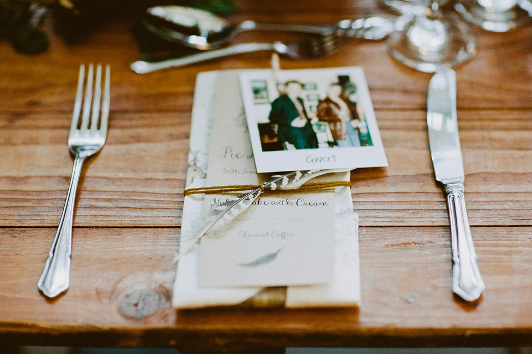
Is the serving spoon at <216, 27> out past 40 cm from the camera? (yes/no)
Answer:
Yes
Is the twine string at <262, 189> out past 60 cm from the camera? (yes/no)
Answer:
No
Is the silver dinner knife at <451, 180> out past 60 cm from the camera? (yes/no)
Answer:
No
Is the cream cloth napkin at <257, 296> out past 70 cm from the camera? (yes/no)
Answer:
No
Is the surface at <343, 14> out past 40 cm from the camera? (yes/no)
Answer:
Yes
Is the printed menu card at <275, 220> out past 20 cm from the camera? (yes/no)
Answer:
Yes
